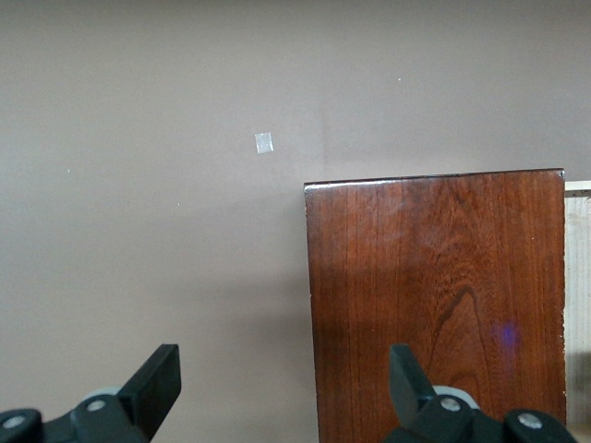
Prompt: Point (130, 238) or point (450, 408), farther from camera?
Response: point (130, 238)

Prompt: In this picture, how far from the camera is point (57, 142)?
Response: 56.8 cm

Prompt: Please estimate how far point (57, 142) lies from point (346, 344).
Response: 54.4 cm

Prompt: So how far away from us is point (351, 385) in this picture?
Response: 37.0 cm

Prompt: Which is further into the scene, point (243, 422) or point (346, 344)?
Response: point (243, 422)

